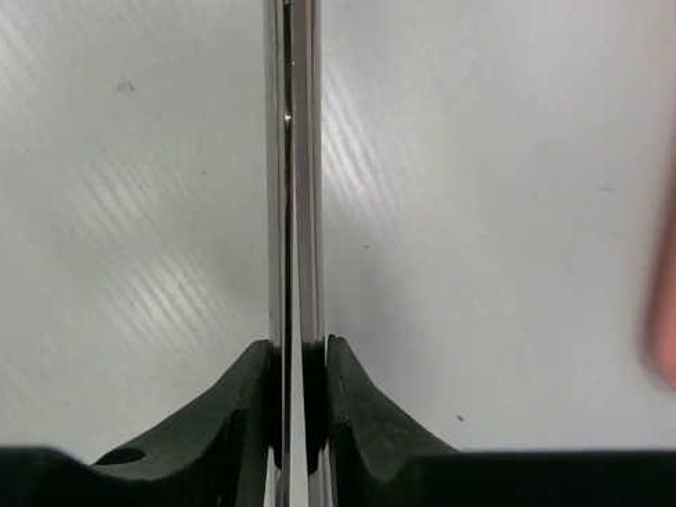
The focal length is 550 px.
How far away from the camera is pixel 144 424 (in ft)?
0.656

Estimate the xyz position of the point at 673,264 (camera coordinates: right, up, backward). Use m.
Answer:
(0.125, -0.004, -0.207)

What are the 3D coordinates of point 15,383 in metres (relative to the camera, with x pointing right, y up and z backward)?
(-0.116, -0.047, -0.189)

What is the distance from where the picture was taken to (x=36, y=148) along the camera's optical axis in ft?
0.549

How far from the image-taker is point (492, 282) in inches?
7.99

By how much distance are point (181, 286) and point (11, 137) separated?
0.229 feet

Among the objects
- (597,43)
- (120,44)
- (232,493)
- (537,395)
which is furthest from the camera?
(537,395)

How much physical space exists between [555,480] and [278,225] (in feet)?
0.520

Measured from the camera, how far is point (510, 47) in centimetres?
17.9

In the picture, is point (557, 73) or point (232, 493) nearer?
point (232, 493)

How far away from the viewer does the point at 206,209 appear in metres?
0.180

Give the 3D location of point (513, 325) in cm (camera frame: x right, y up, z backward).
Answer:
(6.7, -2.8, -21.0)

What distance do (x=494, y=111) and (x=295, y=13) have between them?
0.234 feet

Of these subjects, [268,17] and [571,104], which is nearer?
[268,17]

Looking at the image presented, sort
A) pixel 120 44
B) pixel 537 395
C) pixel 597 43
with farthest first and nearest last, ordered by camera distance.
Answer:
pixel 537 395 → pixel 597 43 → pixel 120 44

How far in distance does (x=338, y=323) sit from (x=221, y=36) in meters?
0.103

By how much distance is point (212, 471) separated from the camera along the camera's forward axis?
0.063 metres

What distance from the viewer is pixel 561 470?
0.033 m

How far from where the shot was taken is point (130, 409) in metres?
0.198

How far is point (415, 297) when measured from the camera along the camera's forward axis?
20.0 centimetres

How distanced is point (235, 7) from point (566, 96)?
111 mm

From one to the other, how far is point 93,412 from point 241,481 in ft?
0.473

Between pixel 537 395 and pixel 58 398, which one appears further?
pixel 537 395
